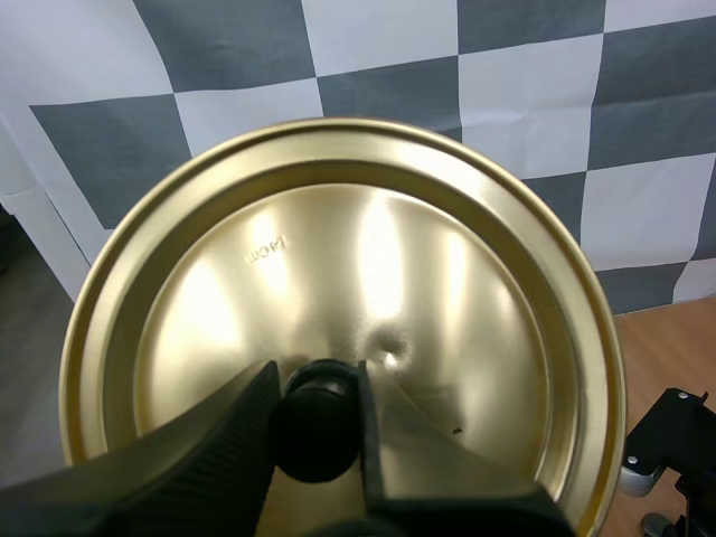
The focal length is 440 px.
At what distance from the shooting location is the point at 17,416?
1.599m

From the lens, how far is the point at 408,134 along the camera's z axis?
145 millimetres

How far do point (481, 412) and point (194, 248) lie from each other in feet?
0.371

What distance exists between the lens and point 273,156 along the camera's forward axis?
14.8cm

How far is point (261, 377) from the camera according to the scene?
11.1 centimetres

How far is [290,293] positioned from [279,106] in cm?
39.7

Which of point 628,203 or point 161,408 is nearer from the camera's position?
point 161,408

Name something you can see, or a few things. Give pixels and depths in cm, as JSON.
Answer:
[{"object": "lid", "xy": [392, 281], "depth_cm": 14.7}]

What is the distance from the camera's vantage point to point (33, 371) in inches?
69.59

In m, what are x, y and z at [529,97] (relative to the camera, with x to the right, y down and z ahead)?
(0.190, -0.197, 0.500)

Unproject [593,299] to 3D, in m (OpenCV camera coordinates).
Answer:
(0.072, 0.010, 0.137)

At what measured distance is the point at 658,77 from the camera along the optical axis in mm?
491

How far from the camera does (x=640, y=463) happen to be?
32.3 centimetres

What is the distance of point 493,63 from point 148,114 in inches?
15.35

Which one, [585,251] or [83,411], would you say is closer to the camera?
[83,411]

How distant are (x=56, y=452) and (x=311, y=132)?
1797mm

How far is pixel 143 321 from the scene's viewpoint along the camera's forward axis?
15.2cm

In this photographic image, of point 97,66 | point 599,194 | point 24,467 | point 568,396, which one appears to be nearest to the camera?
point 568,396
